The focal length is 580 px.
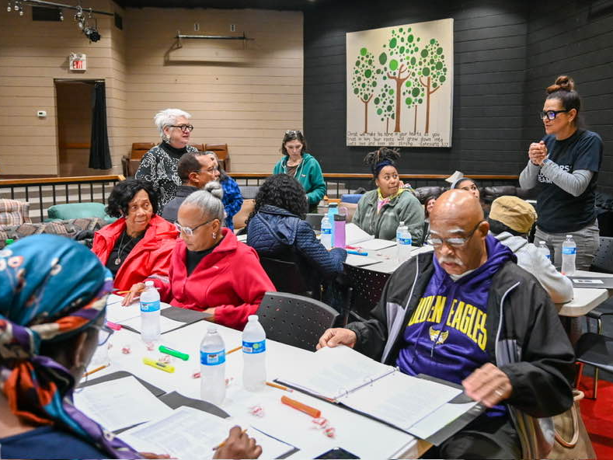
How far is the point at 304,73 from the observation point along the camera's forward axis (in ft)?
41.0

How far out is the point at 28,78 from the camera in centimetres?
1162

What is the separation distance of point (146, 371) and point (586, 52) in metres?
7.96

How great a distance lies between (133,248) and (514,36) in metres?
8.47

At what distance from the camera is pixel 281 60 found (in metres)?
12.5

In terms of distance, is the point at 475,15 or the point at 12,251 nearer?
the point at 12,251

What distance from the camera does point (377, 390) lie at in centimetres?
176

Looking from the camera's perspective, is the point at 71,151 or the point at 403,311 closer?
the point at 403,311

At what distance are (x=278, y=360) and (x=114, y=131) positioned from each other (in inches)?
426

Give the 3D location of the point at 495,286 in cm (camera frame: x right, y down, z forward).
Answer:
(64, 19, 196)

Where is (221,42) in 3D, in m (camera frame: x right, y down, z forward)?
(-1.80, -4.00, 12.40)

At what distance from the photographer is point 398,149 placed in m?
11.1

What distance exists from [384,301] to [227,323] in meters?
0.85

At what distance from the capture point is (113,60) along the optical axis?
38.2ft

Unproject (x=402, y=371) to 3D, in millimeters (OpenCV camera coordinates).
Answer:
(349, 515, 2127)

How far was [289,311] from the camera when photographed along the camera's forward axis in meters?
2.44

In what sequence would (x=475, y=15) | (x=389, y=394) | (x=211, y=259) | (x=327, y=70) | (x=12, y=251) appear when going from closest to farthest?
(x=12, y=251), (x=389, y=394), (x=211, y=259), (x=475, y=15), (x=327, y=70)

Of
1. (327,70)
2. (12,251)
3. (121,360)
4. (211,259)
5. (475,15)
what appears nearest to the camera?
(12,251)

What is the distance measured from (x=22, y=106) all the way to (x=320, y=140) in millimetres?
6081

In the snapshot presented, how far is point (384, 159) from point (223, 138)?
8008 millimetres

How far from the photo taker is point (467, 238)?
6.68ft

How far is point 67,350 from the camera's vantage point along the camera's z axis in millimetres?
1086

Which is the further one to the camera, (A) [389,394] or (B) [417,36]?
(B) [417,36]
